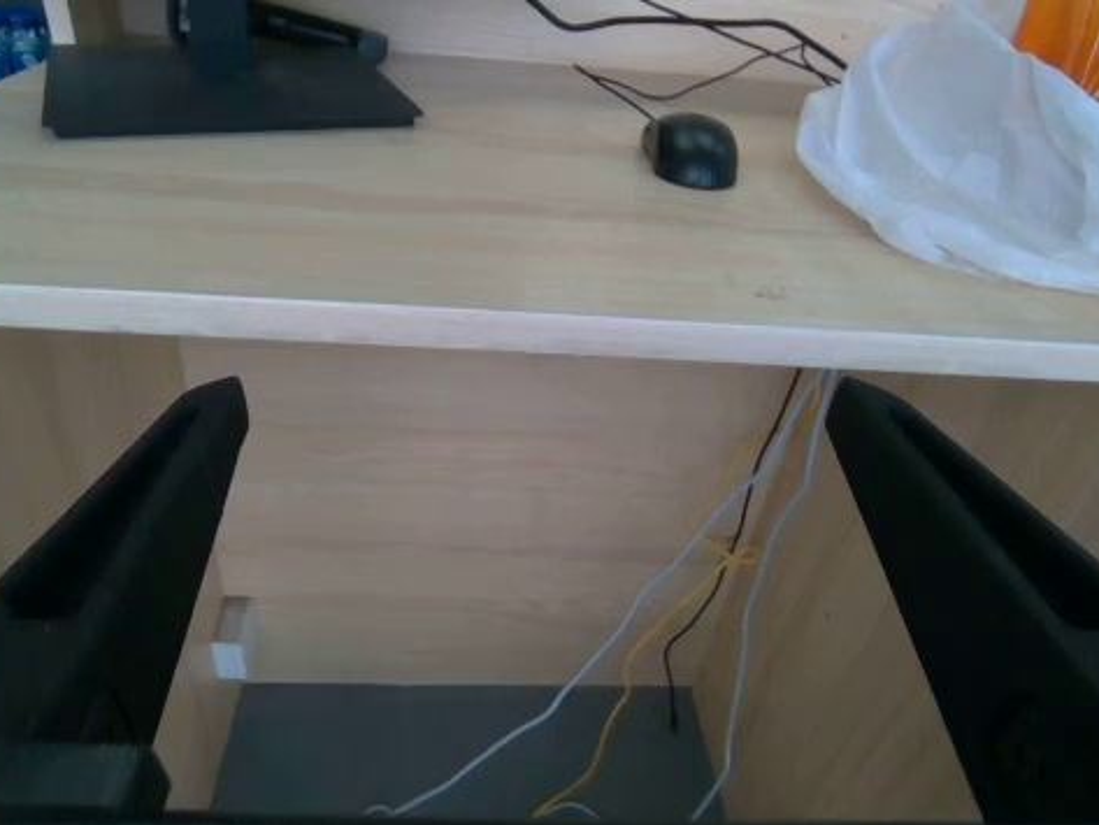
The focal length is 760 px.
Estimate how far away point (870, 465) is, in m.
0.12
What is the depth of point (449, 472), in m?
0.97
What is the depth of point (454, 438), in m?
0.94
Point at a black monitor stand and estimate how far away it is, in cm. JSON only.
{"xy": [268, 68], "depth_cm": 53.6}
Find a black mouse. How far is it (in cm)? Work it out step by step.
Position in the image: (691, 152)
Opposite edges: (644, 152), (737, 152)
Size in the image = 737 - 644 = 93 px
True size ~ 5.5 cm
Distance from the camera = focal length * true size / size in the image = 760 * 5.5 / 93 = 44.9 cm
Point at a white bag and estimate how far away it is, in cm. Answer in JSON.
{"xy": [1007, 182], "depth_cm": 35.4}
